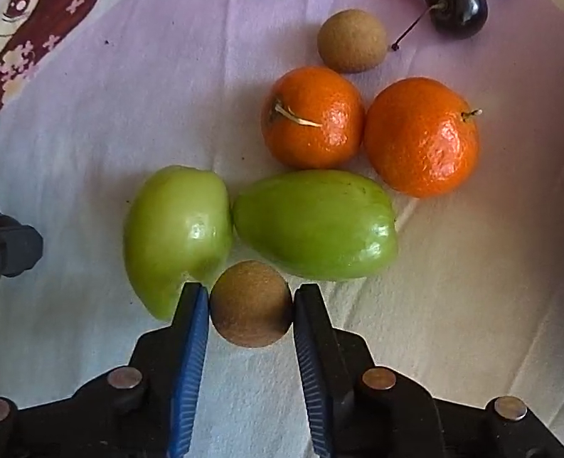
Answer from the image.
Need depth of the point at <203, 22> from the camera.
approximately 0.174 m
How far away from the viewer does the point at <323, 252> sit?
approximately 0.133 m
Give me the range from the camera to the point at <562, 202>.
approximately 0.140 m
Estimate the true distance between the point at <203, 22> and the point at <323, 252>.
approximately 0.116 m
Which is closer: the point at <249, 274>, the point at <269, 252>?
the point at <249, 274>
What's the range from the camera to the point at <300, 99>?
approximately 0.137 m
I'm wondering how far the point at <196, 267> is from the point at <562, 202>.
approximately 0.135 m
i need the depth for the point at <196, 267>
approximately 0.139 m
